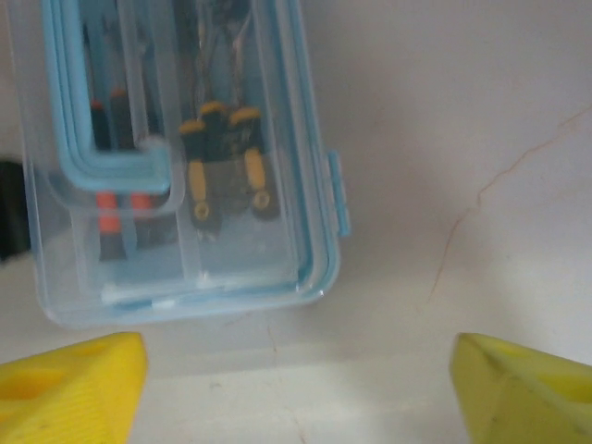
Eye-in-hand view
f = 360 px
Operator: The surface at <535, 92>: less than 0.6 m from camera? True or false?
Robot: True.
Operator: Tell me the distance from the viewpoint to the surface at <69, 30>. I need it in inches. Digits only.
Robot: 7.2
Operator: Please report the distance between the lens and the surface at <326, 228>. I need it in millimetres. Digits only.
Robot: 194
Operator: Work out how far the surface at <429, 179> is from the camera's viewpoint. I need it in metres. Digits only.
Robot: 0.268
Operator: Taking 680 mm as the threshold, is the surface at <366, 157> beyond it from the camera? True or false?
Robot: False.
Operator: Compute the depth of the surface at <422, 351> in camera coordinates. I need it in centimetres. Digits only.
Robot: 26.7
